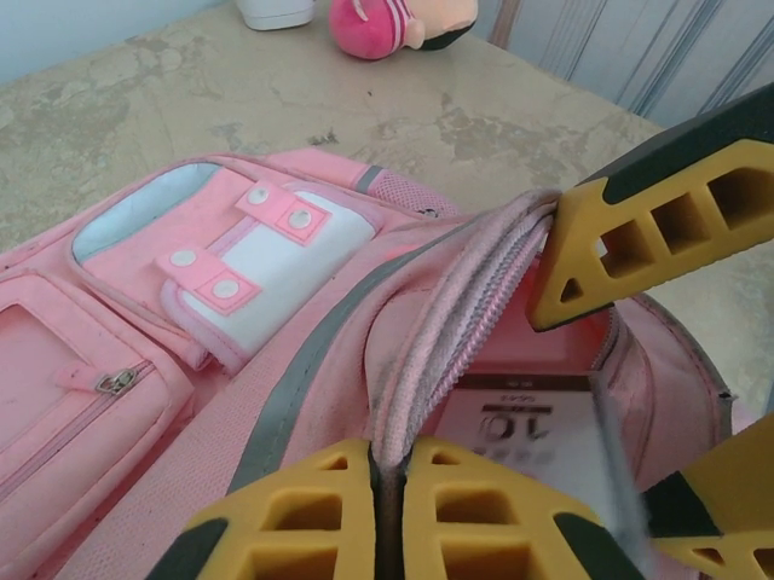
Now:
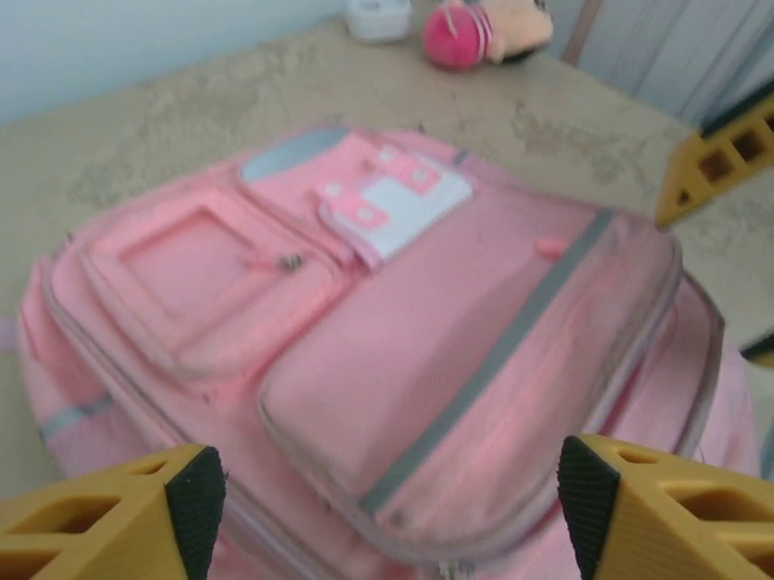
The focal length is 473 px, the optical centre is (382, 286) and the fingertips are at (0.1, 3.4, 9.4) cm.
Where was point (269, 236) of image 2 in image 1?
[96, 339]
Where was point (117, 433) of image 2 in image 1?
out of view
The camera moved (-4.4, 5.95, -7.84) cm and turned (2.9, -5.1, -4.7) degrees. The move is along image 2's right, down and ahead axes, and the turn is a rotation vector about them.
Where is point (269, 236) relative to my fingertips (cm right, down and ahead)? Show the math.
Same point in image 1: (96, 339)
Lens distortion: small
Without the rotation = (96, 339) rotated by (-2.9, 5.1, 4.7) degrees = (145, 339)
Disparity in x = 145 − 269 = -124 px
Pixels from centre = 145 − 382 = -237 px
Depth = (focal length × move right − pixels from centre × move ahead) ÷ disparity = (473 × (-4.4) − (-237) × (-7.84)) ÷ (-124) = (-2081.2 − 1858.08) ÷ (-124) = -3939.28 ÷ (-124) = 31.8 cm
Right of the camera = (x − centre x) × depth ÷ focal length = (269 − 382) × 31.8 ÷ 473 = -7.6 cm
Down from the camera = (y − centre y) × depth ÷ focal length = (236 − 286) × 31.8 ÷ 473 = -3.4 cm
From the fingertips = (right, down, depth) − fingertips = (-7.6, -3.4, 31.8) − (0.1, 3.4, 9.4) = (-7.7, -6.8, 22.4) cm
Would closing now pinch that exact spot? no
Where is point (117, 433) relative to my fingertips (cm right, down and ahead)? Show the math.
Same point in image 1: out of view, so can't triangulate
Depth by eye ≈ 24.9 cm
Right of the camera ≈ -14.1 cm
Down from the camera ≈ 7.8 cm
From the fingertips = (right, down, depth) − fingertips = (-14.1, 7.8, 24.9) − (0.1, 3.4, 9.4) = (-14.2, 4.4, 15.5) cm
Would closing now pinch that exact spot? no
